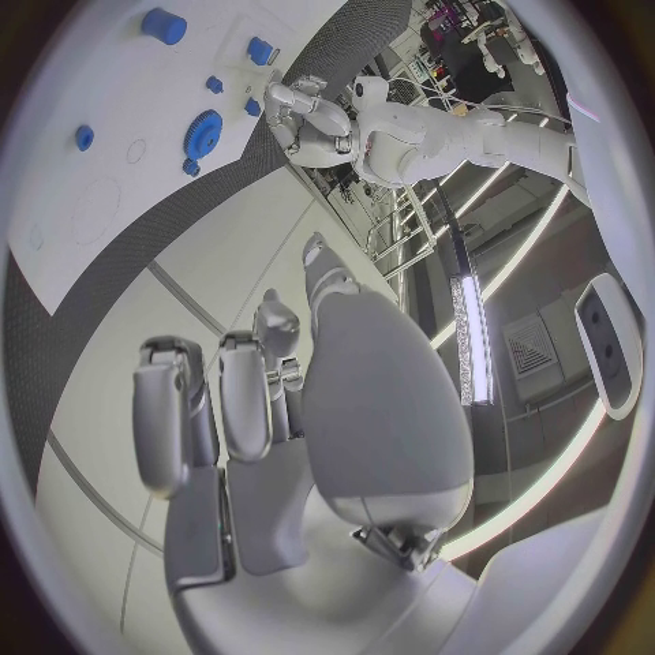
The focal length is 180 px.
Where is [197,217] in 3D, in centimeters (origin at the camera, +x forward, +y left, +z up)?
(34.0, 28.6, 20.4)

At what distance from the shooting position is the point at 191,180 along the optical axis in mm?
222

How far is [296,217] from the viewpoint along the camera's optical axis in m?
1.277

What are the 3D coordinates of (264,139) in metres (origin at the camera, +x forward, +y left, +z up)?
(0.334, 0.134, 0.351)

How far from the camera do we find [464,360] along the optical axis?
1.672 ft

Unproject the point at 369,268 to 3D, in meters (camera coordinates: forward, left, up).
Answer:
(1.397, -0.371, 0.376)

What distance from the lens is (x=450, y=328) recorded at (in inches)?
57.17

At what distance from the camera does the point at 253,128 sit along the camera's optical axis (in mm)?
265

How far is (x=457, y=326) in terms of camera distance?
21.18 inches

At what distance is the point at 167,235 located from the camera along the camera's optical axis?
26.8cm

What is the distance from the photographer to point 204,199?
31.3cm

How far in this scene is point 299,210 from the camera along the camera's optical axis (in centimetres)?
126.7
